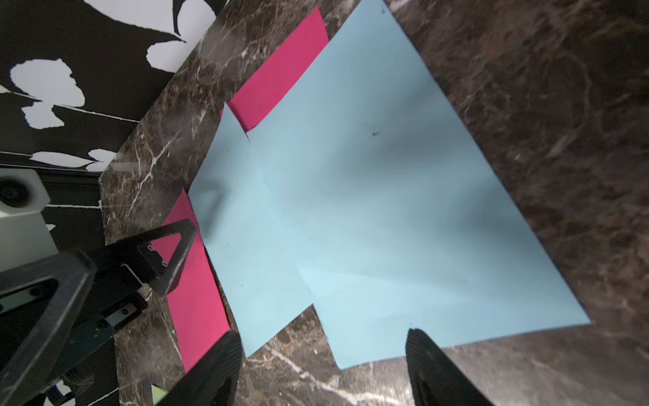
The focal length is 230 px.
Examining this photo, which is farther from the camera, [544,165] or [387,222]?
[387,222]

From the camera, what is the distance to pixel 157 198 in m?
0.373

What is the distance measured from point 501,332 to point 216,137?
298 millimetres

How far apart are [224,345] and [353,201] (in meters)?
0.114

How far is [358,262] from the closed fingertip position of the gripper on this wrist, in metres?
0.076

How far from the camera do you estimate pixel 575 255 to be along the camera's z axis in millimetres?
104

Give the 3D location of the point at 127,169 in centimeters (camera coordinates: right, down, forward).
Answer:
(-39.0, -7.3, 45.7)

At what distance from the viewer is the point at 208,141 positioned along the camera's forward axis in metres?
0.281

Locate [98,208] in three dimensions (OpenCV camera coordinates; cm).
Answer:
(-59.1, -0.1, 60.3)

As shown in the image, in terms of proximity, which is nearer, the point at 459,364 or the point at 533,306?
the point at 533,306

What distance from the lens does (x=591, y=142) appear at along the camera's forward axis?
101 mm

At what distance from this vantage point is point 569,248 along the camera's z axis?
0.105m

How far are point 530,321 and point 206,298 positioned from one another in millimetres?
310

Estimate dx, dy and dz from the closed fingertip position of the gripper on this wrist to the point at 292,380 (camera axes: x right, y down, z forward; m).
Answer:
(-0.027, 0.096, 0.113)

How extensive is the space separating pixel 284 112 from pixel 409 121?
111 millimetres

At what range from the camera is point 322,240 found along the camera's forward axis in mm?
183

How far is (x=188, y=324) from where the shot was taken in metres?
0.320

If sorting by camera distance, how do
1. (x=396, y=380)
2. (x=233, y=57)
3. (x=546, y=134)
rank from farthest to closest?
(x=233, y=57) → (x=396, y=380) → (x=546, y=134)

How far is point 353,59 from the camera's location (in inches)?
6.47

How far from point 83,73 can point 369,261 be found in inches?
18.39

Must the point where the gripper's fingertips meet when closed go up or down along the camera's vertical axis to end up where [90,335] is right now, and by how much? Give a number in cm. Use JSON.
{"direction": "down", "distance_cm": 3.1}

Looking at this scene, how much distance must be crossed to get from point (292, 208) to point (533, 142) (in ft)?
0.524

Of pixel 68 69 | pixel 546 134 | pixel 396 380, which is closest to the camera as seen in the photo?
pixel 546 134

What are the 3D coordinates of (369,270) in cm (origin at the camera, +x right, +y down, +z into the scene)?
(3.4, 4.1, 16.0)

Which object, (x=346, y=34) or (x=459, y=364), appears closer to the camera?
(x=459, y=364)

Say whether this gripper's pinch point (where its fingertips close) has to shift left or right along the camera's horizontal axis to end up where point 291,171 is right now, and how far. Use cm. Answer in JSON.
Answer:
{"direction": "left", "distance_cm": 2.7}

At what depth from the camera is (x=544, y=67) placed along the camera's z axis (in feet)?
0.356
